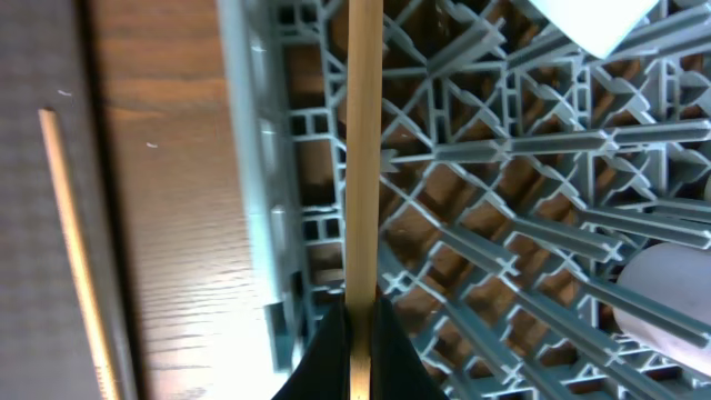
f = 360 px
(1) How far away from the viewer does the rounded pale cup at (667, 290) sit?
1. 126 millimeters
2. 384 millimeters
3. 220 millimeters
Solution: 3. 220 millimeters
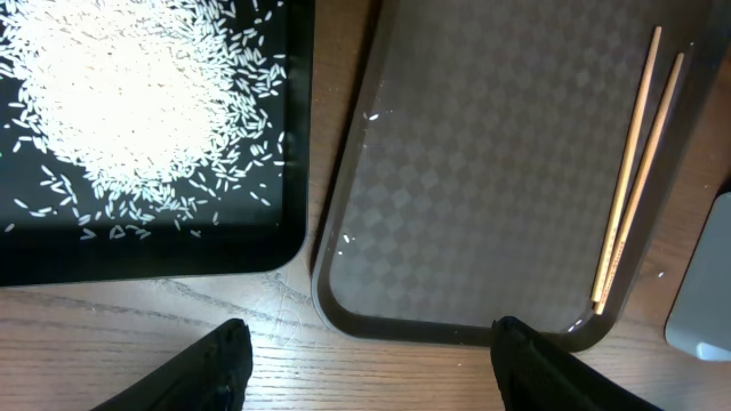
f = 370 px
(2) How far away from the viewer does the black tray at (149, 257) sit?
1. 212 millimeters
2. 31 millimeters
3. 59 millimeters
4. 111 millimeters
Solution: 1. 212 millimeters
